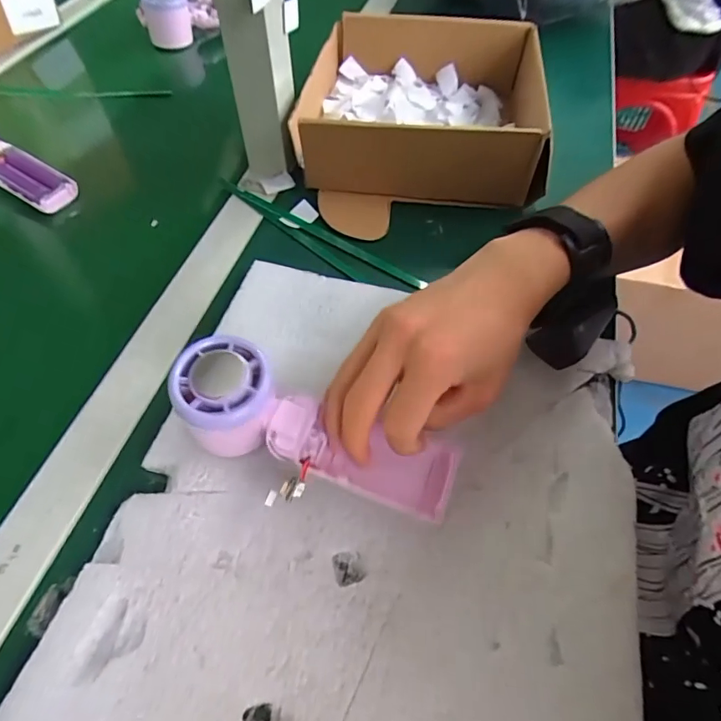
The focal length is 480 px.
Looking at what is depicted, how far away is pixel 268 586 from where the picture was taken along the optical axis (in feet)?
0.843

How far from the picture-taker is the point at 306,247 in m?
0.403

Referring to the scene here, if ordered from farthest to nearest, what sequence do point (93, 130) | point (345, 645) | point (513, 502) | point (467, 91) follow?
point (93, 130) > point (467, 91) > point (513, 502) > point (345, 645)

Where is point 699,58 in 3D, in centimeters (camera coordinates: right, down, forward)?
(79.0, -71.0, 111.9)

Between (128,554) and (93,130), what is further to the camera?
(93,130)

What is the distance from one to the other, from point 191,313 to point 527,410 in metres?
0.246

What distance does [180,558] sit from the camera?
0.856 feet

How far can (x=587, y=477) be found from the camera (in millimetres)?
288

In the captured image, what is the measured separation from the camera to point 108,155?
71.6 centimetres

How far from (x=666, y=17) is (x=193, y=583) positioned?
1.370 meters

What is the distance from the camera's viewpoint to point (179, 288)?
1.196ft

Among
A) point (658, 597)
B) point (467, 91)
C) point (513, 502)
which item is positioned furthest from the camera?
point (467, 91)

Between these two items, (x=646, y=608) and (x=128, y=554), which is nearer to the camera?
(x=128, y=554)

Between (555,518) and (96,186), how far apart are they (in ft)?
2.560

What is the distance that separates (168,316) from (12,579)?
0.606 feet

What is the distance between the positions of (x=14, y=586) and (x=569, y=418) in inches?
13.30

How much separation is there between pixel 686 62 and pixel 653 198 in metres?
1.161

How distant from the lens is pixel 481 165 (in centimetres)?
39.5

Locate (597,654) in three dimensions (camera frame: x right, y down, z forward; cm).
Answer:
(11.2, 13.9, 24.0)

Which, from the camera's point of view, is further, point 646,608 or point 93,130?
point 93,130

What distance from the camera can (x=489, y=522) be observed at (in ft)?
0.904

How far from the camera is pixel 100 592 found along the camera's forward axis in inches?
9.89

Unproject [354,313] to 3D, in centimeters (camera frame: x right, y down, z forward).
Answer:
(-0.5, -3.6, 35.0)
